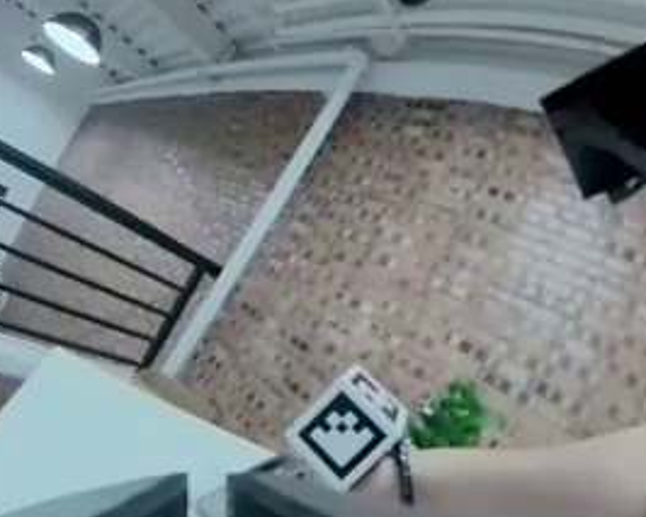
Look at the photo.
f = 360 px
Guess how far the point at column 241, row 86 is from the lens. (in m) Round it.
2.80 m

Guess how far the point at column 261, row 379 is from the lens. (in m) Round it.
1.70 m

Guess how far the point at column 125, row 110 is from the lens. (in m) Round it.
3.91 m

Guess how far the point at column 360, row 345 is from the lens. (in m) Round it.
1.60 m

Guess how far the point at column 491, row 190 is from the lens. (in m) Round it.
1.64 m

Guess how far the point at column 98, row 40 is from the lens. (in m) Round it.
1.99 m

